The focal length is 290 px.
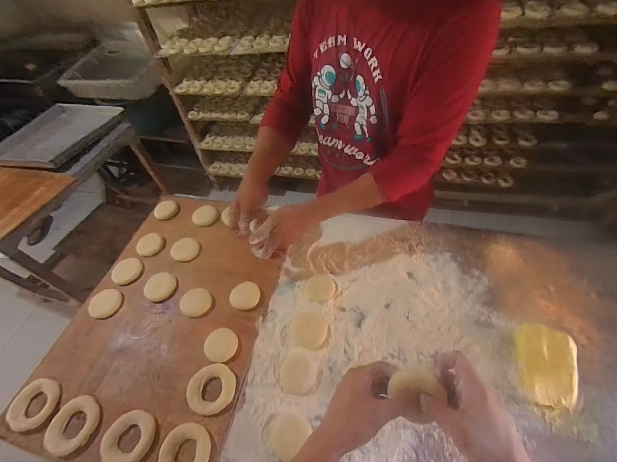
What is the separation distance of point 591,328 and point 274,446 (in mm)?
607

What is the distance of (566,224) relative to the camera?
5.787 feet

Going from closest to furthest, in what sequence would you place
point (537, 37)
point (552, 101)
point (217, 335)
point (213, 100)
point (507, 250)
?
point (217, 335) < point (507, 250) < point (537, 37) < point (552, 101) < point (213, 100)

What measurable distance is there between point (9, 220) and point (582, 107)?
2.452m

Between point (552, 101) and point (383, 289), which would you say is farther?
point (552, 101)

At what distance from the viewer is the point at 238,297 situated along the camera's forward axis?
0.636 metres

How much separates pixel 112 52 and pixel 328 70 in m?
1.953

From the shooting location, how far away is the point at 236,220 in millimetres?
648

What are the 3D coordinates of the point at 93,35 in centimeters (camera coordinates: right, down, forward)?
(-145.6, -132.7, 195.8)

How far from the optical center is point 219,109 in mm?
1807

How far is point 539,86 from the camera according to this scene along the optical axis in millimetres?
1209

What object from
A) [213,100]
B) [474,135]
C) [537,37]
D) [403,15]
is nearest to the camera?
[403,15]

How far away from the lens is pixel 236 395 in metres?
0.523

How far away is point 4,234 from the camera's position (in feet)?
3.850

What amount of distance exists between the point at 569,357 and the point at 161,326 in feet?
2.483

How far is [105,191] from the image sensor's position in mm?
1936

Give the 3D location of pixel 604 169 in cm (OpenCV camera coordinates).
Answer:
(155.5, -32.3, 151.7)

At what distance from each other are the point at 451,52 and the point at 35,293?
7.746 ft

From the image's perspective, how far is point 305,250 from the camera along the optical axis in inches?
27.57

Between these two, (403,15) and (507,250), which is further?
(507,250)

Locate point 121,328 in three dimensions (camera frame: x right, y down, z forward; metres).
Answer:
(-0.400, 0.208, 0.618)

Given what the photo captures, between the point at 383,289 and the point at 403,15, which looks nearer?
the point at 403,15

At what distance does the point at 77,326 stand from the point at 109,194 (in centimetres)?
165.7
